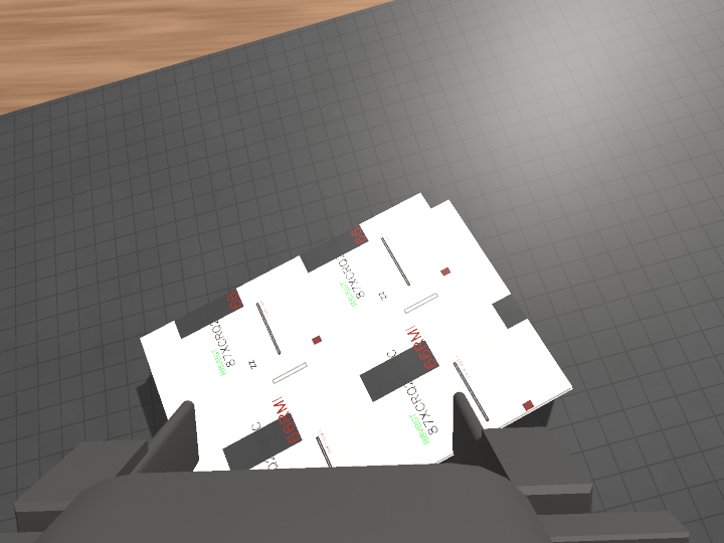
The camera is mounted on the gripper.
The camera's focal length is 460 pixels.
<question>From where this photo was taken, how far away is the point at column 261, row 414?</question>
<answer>21.9 cm</answer>
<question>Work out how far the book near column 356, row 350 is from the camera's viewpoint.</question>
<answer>22.4 cm</answer>
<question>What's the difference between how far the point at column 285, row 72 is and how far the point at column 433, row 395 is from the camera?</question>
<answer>9.8 cm</answer>
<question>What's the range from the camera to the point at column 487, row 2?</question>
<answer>31.2 cm</answer>
